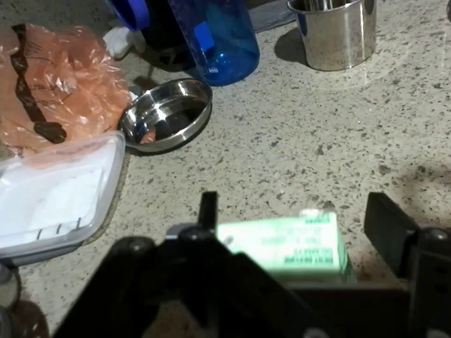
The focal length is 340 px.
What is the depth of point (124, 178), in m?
0.405
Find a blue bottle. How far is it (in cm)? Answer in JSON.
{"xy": [213, 20], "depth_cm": 40.3}
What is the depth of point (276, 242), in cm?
15.5
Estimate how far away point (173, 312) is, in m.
0.261
